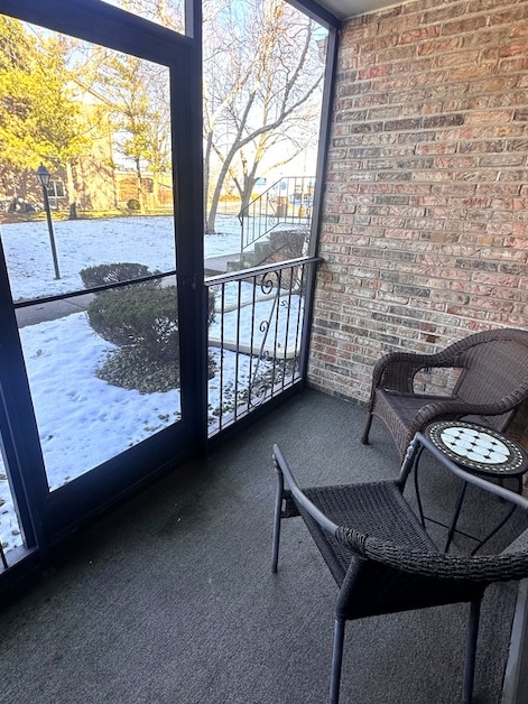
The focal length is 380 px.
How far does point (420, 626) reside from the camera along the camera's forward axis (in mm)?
1559

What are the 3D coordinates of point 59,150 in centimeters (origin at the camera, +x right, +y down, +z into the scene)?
(-74, -73, 129)

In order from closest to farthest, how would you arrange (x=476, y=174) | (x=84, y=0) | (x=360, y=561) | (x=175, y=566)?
(x=360, y=561) < (x=84, y=0) < (x=175, y=566) < (x=476, y=174)

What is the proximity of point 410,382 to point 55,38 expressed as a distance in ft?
7.80

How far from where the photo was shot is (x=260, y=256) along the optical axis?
3986 millimetres

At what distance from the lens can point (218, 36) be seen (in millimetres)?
2223

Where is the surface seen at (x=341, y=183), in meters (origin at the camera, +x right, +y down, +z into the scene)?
(0.51, -1.15, 2.61)

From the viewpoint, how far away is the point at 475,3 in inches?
78.3

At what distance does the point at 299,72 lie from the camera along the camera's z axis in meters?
2.93

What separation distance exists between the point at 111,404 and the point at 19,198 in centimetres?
98

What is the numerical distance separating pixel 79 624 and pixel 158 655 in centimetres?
33

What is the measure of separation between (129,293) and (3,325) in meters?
0.55

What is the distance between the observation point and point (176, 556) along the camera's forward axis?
5.61 ft

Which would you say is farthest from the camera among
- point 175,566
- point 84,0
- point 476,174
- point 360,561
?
point 476,174

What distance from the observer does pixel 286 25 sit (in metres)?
2.65

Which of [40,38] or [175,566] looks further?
[175,566]

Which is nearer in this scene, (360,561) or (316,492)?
(360,561)

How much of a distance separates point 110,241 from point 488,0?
2.22 meters

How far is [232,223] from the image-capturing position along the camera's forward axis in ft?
10.8

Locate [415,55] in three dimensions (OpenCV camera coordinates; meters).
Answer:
(0.85, -1.69, 2.20)

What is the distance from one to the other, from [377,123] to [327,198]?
52cm

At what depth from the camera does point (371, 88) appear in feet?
7.74

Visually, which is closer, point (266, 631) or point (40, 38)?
point (40, 38)
